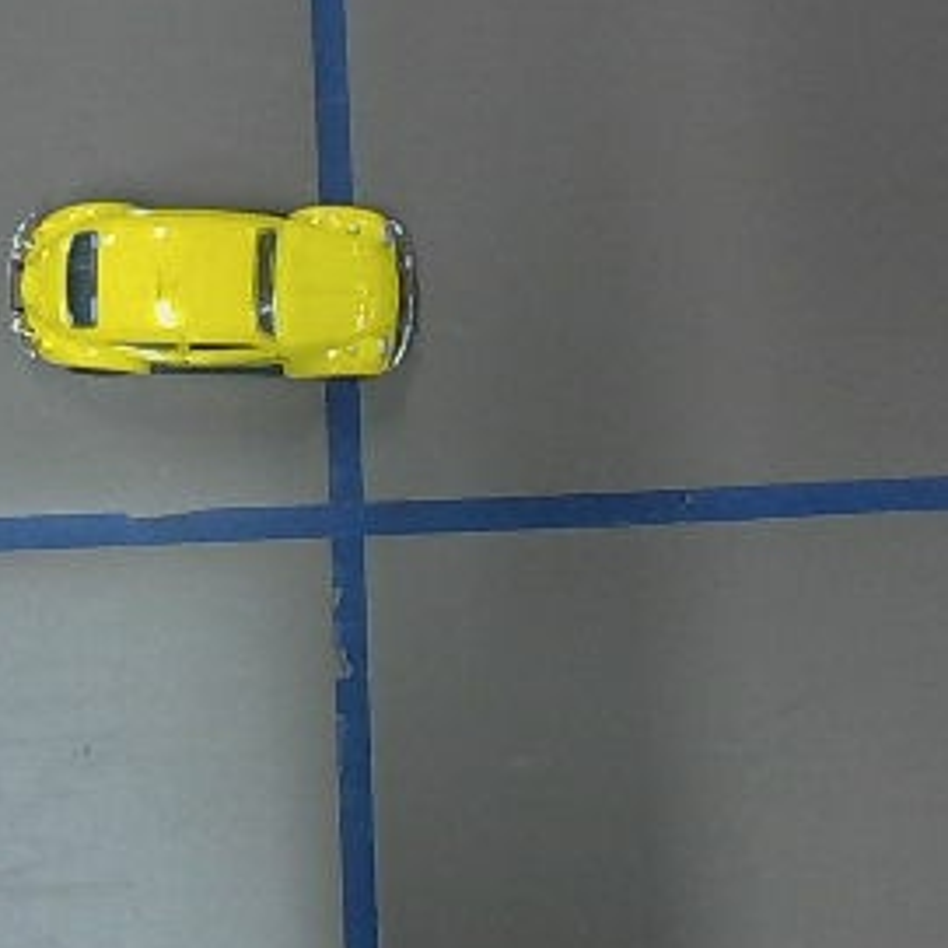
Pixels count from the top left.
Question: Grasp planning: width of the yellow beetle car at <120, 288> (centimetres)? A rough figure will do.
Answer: Approximately 4 centimetres.

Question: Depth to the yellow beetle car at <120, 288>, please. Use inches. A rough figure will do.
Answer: 17 inches, roughly.

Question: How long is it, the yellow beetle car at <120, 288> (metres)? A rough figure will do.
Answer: Somewhere around 0.11 metres.

